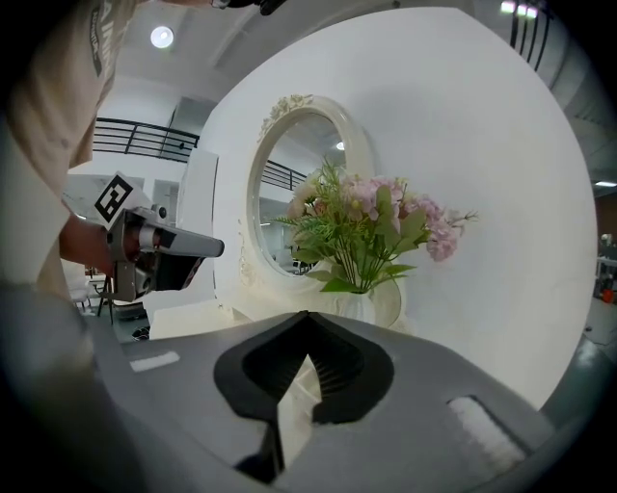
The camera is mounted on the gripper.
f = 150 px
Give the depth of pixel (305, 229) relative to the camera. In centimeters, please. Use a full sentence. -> From where the picture was taken, pixel (305, 229) is about 20.4 cm away.
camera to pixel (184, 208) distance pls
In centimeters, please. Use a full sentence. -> The distance between the lens and pixel (184, 208) is 92.8 cm.
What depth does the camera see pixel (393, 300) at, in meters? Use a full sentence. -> In this image, the depth of pixel (393, 300) is roughly 0.245 m.
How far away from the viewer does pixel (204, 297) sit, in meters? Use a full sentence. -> The z-distance from the camera to pixel (204, 297) is 1.047 m.
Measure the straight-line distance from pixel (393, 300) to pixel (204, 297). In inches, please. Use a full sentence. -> A string stretched from pixel (393, 300) to pixel (204, 297) would measure 53.7 in.
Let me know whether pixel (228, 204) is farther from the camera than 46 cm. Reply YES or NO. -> YES.
